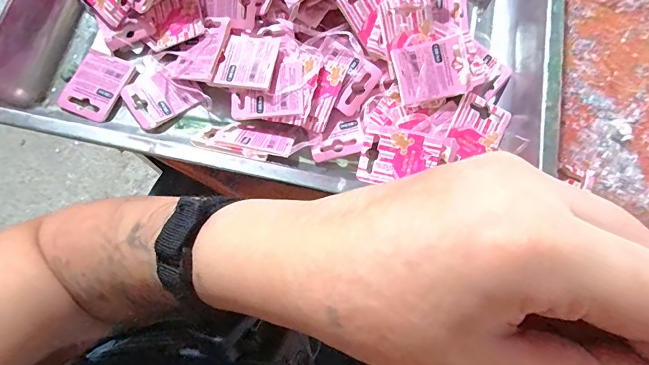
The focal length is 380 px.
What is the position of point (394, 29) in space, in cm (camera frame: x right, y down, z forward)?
(5.5, -12.3, 30.6)

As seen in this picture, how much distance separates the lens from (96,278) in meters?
0.207

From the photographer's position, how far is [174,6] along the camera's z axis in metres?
0.323

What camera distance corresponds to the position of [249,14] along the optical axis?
0.313 meters

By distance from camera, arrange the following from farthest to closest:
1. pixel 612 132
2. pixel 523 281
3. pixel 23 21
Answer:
pixel 612 132, pixel 23 21, pixel 523 281

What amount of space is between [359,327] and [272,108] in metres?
0.218

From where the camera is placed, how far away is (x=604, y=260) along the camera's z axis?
0.300 feet

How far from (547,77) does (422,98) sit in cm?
9.2

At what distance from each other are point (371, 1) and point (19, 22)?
0.284 metres

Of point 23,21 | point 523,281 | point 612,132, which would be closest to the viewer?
point 523,281

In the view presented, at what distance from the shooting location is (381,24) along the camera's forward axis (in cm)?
30.6

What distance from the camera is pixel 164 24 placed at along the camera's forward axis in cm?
32.6

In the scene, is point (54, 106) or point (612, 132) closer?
point (54, 106)

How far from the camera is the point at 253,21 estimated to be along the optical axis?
0.316m

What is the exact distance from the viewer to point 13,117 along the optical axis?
0.255 metres

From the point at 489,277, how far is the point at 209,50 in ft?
0.943

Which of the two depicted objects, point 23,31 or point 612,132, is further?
point 612,132

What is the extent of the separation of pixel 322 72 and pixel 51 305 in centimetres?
24.3

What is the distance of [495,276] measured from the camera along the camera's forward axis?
3.75 inches

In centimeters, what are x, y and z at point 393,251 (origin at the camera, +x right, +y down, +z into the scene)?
(2.0, 2.0, 11.1)

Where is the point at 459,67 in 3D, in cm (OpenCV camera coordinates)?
(10.9, -9.3, 31.2)

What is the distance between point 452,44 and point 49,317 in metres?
0.333

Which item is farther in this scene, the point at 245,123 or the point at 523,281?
the point at 245,123
